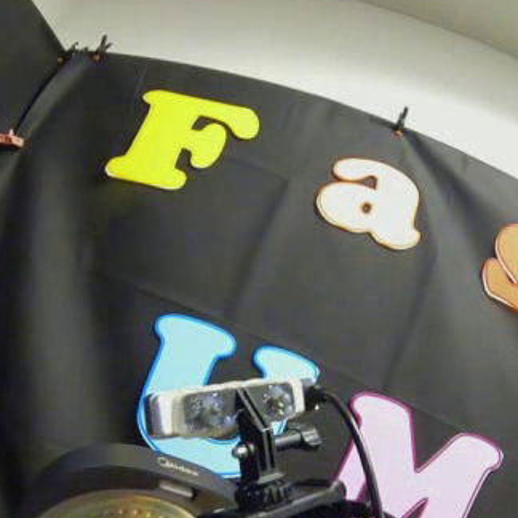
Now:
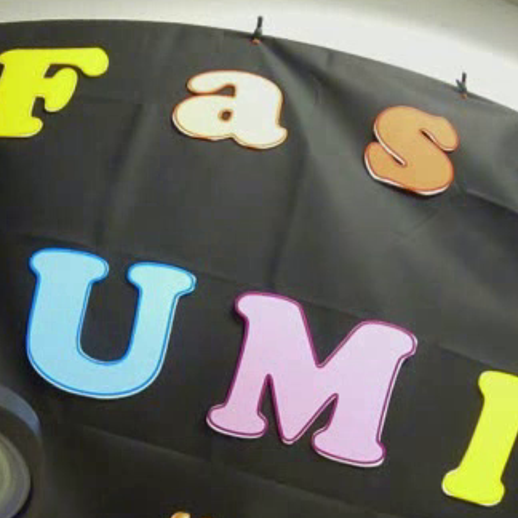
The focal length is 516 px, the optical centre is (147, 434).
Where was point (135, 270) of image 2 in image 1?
[261, 353]
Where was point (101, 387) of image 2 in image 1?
[209, 463]
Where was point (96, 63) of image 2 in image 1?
[247, 125]
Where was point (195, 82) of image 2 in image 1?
[340, 166]
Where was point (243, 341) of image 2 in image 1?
[353, 438]
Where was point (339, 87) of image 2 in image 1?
[468, 194]
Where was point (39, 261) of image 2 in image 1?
[165, 325]
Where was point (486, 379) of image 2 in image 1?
out of view
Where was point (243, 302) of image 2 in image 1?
[359, 402]
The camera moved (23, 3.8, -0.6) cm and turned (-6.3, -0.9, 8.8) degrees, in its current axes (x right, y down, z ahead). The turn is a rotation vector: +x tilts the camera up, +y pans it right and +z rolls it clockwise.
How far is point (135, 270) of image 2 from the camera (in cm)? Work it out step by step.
In image 1: (261, 353)
Lens distortion: too large to triangulate
Depth by eye ≈ 97.5 cm
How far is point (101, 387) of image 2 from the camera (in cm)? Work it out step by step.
In image 1: (209, 463)
Lens distortion: too large to triangulate
Depth by eye ≈ 102.2 cm
